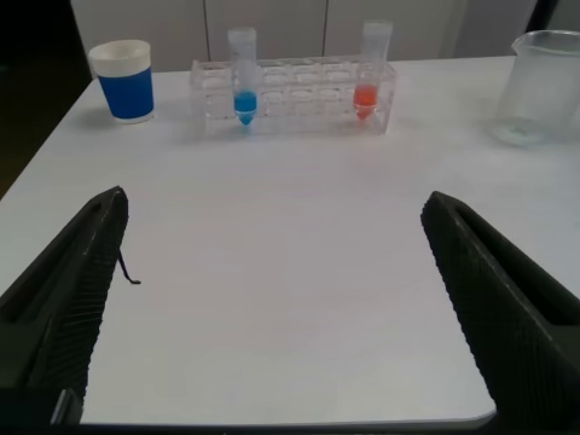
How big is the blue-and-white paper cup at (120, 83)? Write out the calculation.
Real size ~ 10.5 cm
Edges: (118, 41), (123, 122)
Size in pixels = sqrt((123 - 118)**2 + (122 - 41)**2) = 81 px
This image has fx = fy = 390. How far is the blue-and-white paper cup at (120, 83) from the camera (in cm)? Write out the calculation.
Distance from the camera = focal length * real size / size in pixels = 390 * 10.5 / 81 = 50.6 cm
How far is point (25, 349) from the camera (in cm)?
6.7
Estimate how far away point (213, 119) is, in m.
0.491
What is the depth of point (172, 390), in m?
0.254
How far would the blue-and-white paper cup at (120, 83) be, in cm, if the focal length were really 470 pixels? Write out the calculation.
Distance from the camera = focal length * real size / size in pixels = 470 * 10.5 / 81 = 60.9 cm
